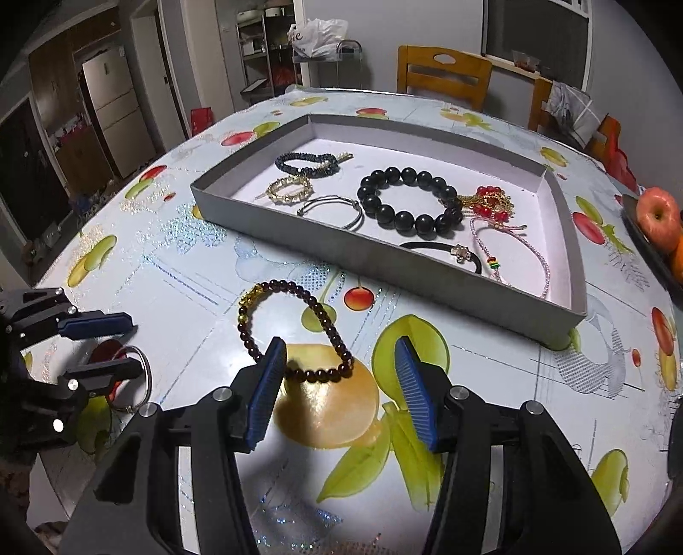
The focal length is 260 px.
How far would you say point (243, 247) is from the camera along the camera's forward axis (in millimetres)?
187

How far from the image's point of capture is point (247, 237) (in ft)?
0.64

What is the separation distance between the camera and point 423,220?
175 mm

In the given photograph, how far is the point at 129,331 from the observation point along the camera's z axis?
143 millimetres

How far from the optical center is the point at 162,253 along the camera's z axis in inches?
7.55

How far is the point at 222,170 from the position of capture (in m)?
0.21

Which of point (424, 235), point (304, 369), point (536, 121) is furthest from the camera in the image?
point (536, 121)

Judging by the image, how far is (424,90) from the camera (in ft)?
3.00

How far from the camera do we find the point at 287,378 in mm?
125

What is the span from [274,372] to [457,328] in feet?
0.33

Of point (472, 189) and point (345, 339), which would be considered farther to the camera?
point (472, 189)

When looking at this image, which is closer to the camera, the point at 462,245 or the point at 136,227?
the point at 462,245

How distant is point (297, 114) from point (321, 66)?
1.13m

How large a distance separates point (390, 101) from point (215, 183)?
0.42 m

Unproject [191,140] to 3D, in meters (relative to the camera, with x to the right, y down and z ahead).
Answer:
(-0.276, -0.262, 0.386)

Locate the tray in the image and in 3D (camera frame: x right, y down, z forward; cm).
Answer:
[298,230], at (-2.4, -3.0, 15.6)

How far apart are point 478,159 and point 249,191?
23.9 centimetres

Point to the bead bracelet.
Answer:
[295, 333]

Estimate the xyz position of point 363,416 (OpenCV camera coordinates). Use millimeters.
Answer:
(12, 64, 111)
